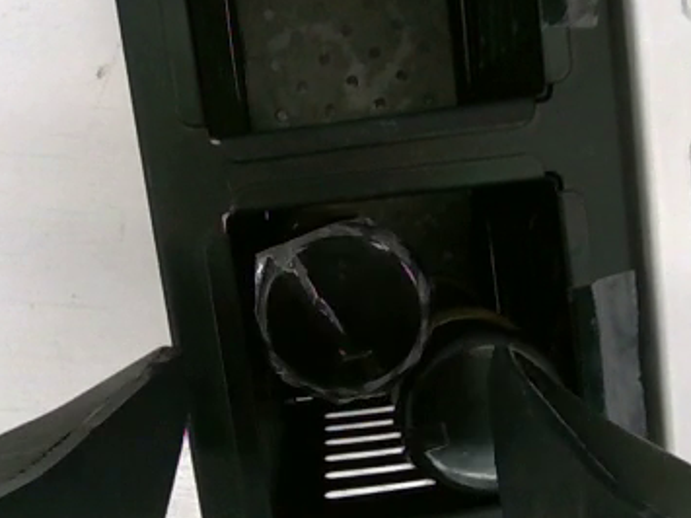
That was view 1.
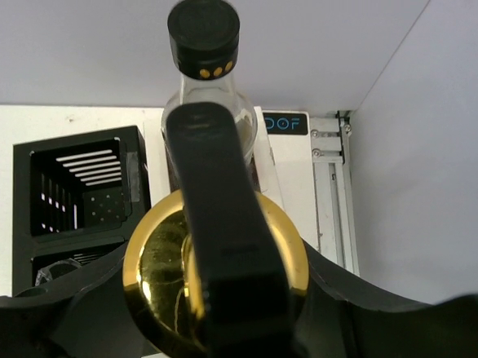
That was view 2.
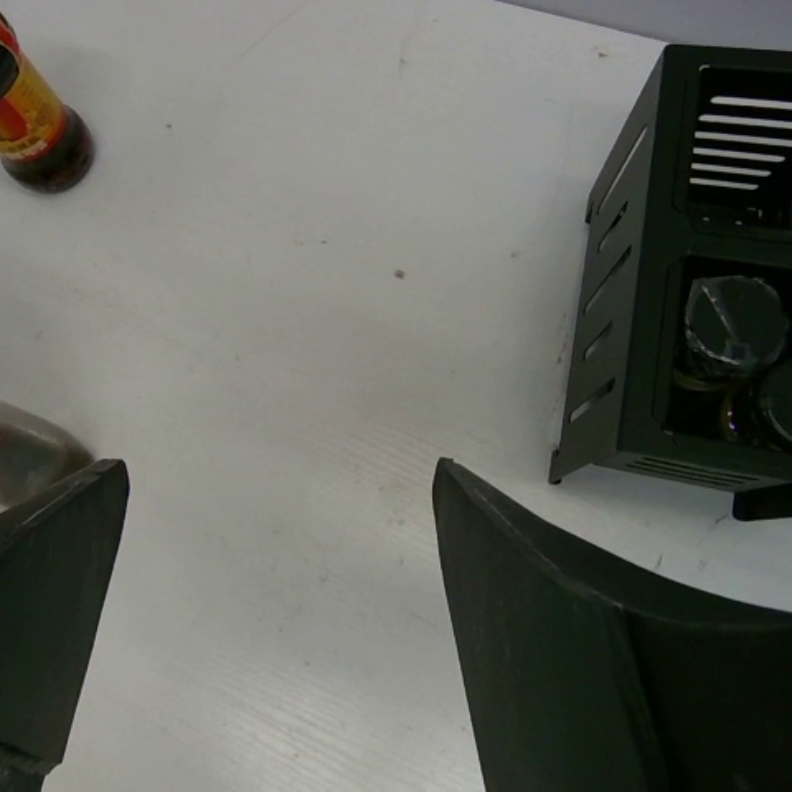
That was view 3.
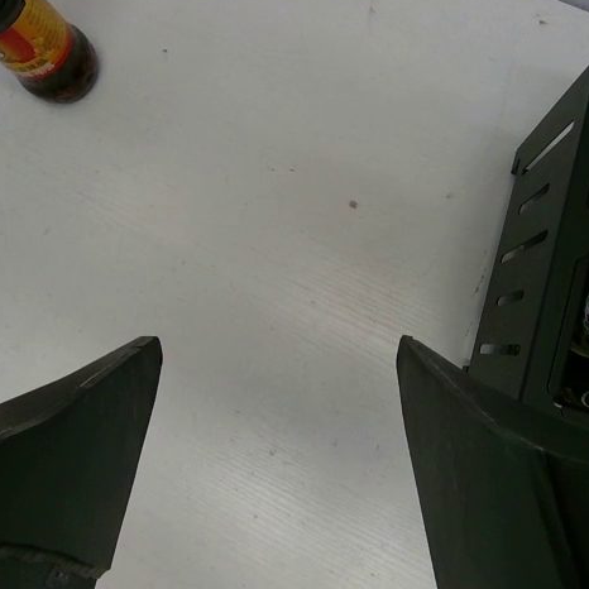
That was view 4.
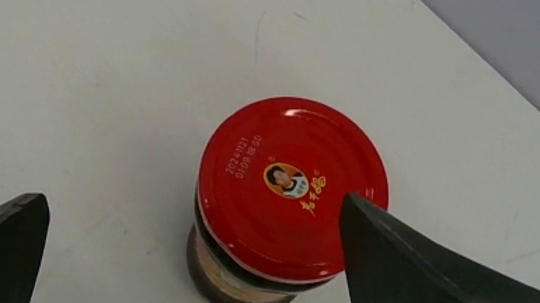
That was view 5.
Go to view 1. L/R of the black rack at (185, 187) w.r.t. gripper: left
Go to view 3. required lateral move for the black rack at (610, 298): right
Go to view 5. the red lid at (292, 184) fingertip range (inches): 1.9
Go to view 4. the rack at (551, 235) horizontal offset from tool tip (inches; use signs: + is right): +5.2
